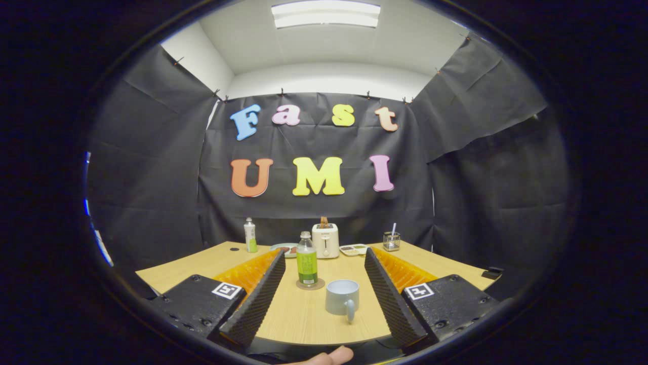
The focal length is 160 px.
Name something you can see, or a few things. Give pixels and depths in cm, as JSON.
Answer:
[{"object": "round coaster", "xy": [311, 285], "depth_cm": 40.8}, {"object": "pale mug", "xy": [342, 299], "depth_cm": 25.5}, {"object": "toaster", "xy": [325, 240], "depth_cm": 70.4}, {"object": "green-labelled juice bottle", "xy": [307, 264], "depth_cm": 42.4}]

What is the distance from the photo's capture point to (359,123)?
48.10 inches

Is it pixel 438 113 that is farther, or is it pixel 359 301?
pixel 438 113

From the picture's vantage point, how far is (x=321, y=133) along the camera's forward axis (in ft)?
3.856

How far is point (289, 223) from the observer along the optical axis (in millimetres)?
1015

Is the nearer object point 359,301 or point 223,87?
point 359,301

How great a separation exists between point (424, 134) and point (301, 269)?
138.0 centimetres

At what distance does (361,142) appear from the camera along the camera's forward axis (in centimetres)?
118.5

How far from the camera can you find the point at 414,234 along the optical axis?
1057 millimetres

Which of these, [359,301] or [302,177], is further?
[302,177]

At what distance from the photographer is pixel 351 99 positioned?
1.262 meters

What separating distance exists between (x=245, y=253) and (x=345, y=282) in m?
0.645

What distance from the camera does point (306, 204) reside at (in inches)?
41.61

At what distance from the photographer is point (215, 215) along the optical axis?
947 mm

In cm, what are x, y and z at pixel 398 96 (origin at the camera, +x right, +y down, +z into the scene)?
(71.8, -106.1, 132.2)

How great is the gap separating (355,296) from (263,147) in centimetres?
116.6

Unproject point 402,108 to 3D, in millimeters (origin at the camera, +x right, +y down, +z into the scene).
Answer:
(707, -847, 1270)

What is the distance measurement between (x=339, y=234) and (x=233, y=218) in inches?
29.11
